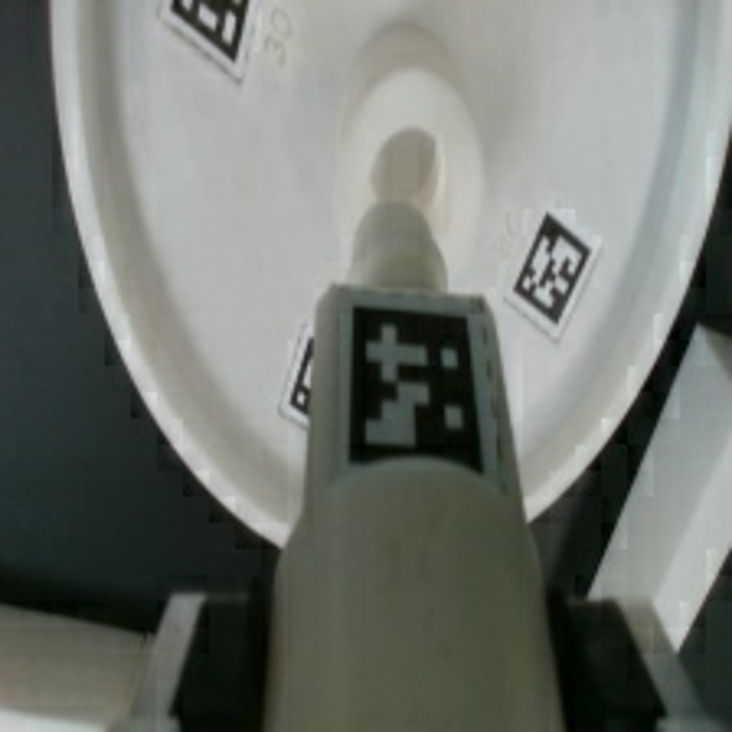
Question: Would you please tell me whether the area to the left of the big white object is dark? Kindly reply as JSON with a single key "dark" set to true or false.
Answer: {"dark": true}

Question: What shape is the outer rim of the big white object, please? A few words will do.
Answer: Round, seen as an oval

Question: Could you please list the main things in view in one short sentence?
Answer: A pale tool-like object with a marker on it, a large white dish with more markers, and some pale bars are in view on a dark background.

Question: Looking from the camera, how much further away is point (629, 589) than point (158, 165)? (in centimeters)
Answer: 5.1 cm

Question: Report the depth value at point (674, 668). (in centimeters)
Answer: 7.4 cm

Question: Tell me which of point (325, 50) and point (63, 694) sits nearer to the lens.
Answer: Point (325, 50)

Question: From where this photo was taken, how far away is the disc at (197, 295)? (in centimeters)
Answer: 18.6 cm

